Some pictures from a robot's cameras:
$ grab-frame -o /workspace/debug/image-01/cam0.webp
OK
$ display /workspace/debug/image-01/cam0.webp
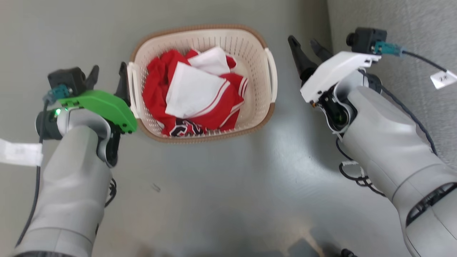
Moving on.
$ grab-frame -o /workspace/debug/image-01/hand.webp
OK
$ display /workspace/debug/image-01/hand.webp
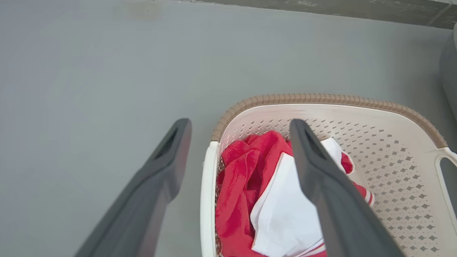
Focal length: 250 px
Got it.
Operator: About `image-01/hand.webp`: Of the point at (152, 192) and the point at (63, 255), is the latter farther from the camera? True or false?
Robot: true
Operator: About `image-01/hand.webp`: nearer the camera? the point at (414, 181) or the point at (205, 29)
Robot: point at (414, 181)
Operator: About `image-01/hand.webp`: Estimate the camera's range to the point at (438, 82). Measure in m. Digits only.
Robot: 0.506
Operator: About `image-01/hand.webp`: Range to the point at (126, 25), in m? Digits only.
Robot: 0.452
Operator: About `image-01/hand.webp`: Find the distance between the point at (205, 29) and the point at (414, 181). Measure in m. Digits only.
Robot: 0.420
